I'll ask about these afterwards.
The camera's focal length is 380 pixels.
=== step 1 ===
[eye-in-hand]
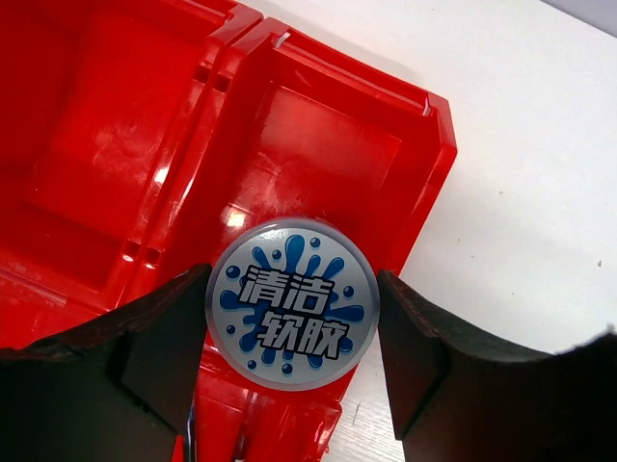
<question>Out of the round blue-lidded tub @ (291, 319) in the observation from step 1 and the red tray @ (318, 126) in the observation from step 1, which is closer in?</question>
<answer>round blue-lidded tub</answer>
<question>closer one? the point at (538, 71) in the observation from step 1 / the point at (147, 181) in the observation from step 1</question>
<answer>point at (147, 181) in the observation from step 1</answer>
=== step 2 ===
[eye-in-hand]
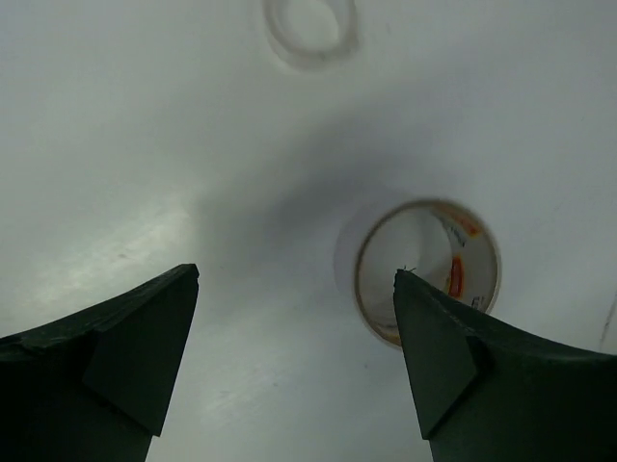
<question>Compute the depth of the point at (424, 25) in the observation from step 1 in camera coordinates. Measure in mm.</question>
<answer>253</answer>
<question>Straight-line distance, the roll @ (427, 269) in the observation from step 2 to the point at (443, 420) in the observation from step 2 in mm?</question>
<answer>169</answer>
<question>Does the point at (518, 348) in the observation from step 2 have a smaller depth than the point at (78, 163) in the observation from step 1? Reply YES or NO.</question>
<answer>YES</answer>
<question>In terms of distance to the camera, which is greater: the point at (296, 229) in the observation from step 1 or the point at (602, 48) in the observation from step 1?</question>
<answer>point at (602, 48) in the observation from step 1</answer>
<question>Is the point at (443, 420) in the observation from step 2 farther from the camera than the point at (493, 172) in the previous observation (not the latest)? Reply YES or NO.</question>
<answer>NO</answer>
